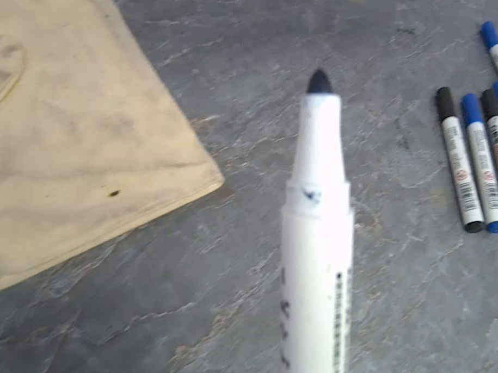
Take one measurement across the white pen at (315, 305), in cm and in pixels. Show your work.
Actual size ~ 1.2 cm
Opposite edges: (281, 305), (350, 306)
Apparent size = sqrt((350 - 281)**2 + (306 - 305)**2) = 69 px
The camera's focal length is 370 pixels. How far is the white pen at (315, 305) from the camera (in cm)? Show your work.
Distance = focal length * actual size / apparent size = 370 * 1.2 / 69 = 6.4 cm
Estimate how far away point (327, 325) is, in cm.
6.3
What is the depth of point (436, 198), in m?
0.31
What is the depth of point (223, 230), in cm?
22.4
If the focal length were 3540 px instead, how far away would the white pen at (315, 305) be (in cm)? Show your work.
Distance = focal length * actual size / apparent size = 3540 * 1.2 / 69 = 61.6 cm
